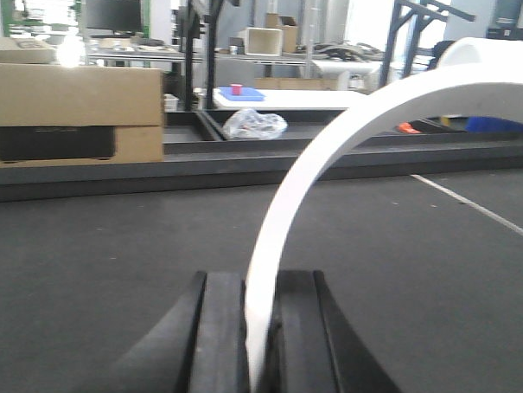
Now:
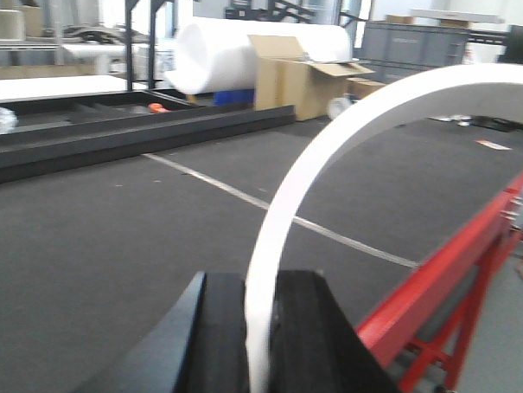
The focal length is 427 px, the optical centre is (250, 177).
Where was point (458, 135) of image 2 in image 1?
out of view
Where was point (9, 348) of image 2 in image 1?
[153, 286]
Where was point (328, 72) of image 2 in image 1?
hidden
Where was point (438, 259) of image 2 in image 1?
out of view
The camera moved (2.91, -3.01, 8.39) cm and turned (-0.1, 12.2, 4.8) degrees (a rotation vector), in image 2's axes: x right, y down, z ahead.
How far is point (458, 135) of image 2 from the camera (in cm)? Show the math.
Same point in image 1: out of view, so can't triangulate
Depth ≈ 185.3 cm
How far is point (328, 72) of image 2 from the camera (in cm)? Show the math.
Same point in image 1: hidden, so can't triangulate
Depth ≈ 180.7 cm
